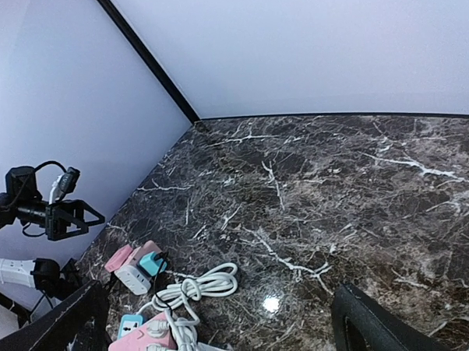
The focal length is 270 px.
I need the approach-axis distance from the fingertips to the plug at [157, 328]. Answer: That'd be 14.5 cm.
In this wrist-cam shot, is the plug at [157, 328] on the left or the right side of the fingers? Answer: The answer is left.
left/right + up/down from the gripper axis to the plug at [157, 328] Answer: It's 9.6 cm to the left and 28.8 cm down in the gripper's frame.
